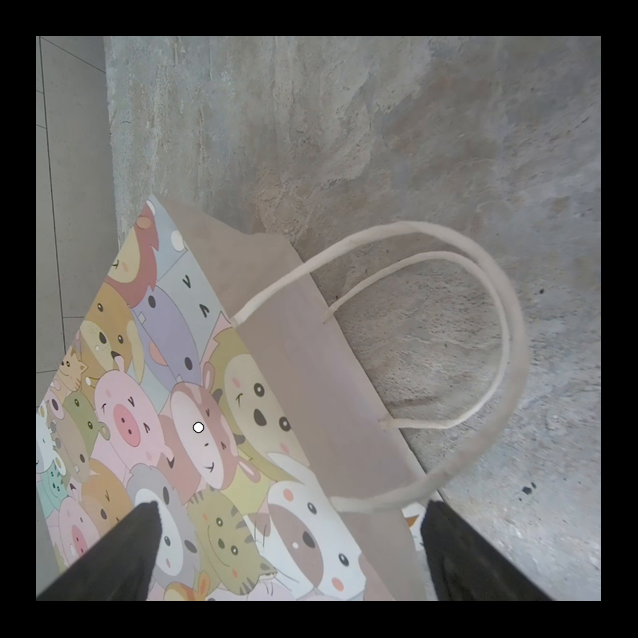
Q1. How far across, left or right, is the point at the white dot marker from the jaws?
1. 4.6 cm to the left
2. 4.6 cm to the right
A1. 1.

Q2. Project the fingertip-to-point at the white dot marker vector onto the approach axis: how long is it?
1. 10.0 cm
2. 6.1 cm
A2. 2.

